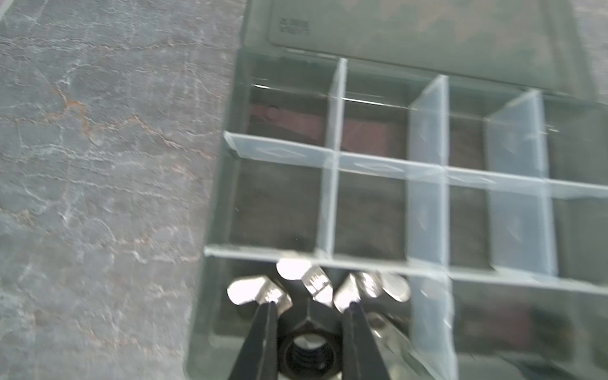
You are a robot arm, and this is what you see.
Q: Can you estimate how far the containers at x=431, y=176 is from the black hex nut at x=308, y=354? A rough figure will do.
A: About 154 millimeters.
Q: Is the containers at x=431, y=176 further away from the camera than the black hex nut at x=308, y=354?
A: Yes.
Q: distance between pixel x=125, y=336 and pixel x=225, y=291? A rough figure will do.
A: About 73 millimeters.
Q: Which has the larger depth value, pixel x=63, y=273 or pixel x=433, y=274?
A: Pixel x=63, y=273.
